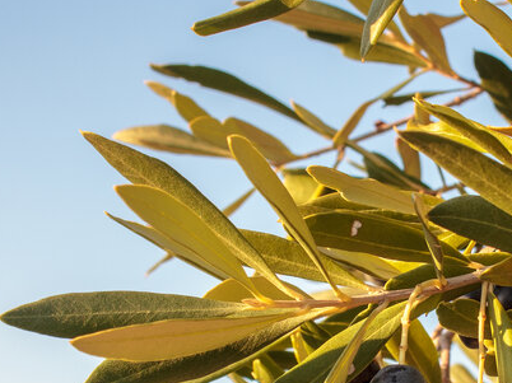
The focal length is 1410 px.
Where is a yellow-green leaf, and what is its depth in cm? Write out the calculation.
Position in the image: (176, 336)
Edges: (69, 342), (313, 312)
Apparent span = sqrt((313 - 69)^2 + (342 - 312)^2) = 246 px
True span ≈ 6.0 cm
Distance from the camera = focal length * true span / apparent span = 1410 * 6.0 / 246 = 34.4 cm
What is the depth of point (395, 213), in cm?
35.1
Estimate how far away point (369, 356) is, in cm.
34.5
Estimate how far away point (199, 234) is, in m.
0.345
